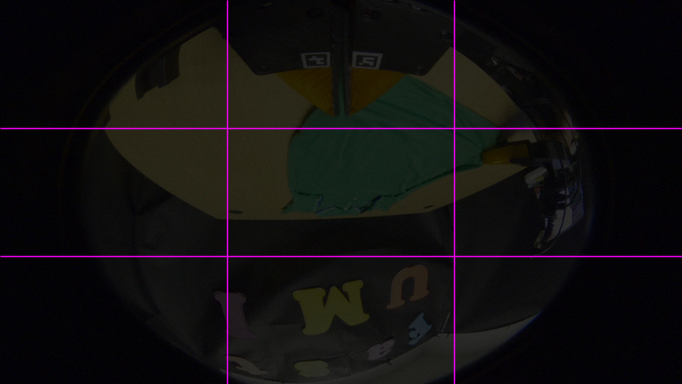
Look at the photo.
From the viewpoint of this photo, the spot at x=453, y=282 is 0.807 metres away.
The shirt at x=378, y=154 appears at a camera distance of 0.297 metres.
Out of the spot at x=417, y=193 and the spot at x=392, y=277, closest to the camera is the spot at x=417, y=193.
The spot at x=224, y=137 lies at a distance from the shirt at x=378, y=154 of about 0.256 metres.
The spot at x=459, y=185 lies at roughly 0.518 metres from the camera.
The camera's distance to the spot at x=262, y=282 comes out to 0.554 metres.
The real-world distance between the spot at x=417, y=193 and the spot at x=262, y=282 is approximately 0.732 metres.
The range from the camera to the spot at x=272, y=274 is 0.590 metres.
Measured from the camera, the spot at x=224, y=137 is 0.191 metres away.
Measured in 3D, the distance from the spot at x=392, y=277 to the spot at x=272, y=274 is 0.609 metres.
